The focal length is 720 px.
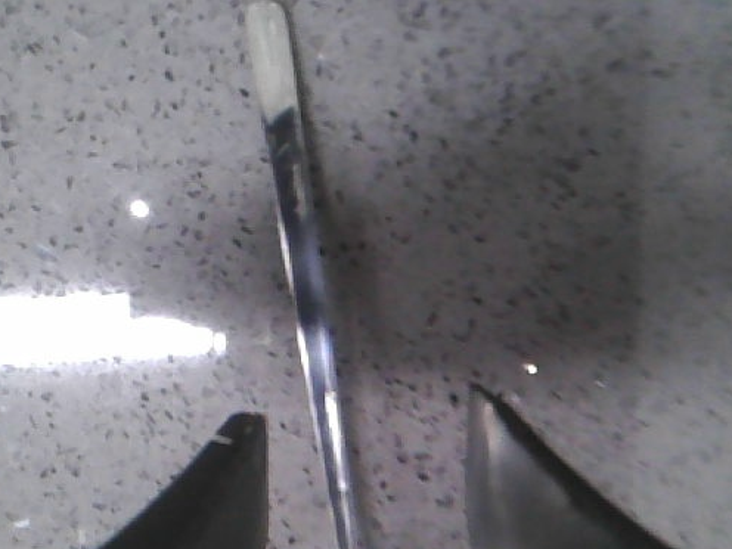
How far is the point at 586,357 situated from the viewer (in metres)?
0.177

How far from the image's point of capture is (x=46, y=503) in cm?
17.3

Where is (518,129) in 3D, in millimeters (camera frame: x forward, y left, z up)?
(165, -35, 33)

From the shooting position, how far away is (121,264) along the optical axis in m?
0.164

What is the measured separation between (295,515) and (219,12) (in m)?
0.119

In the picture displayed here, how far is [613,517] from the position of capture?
8.1 cm

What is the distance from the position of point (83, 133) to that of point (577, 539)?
0.427ft

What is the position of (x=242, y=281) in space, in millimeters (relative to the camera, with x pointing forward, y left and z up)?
(167, 28, -2)

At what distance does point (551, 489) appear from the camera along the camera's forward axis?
0.087 meters

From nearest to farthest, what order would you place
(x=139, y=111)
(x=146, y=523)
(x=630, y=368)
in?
(x=146, y=523)
(x=139, y=111)
(x=630, y=368)

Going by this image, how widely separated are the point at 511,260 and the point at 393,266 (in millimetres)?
28

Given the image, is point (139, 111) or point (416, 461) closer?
point (139, 111)

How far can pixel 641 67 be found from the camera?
0.540 ft

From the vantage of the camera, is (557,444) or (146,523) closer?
(146,523)

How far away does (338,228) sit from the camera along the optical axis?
166 mm

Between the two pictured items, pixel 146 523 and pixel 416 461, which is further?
pixel 416 461

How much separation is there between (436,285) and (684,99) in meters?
0.070

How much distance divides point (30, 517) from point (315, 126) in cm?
11.4

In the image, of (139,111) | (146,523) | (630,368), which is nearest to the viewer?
(146,523)

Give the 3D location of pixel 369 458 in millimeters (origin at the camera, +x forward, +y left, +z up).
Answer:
(178, -1, -45)

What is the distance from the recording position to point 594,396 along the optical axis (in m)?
0.179

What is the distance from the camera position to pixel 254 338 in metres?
0.170
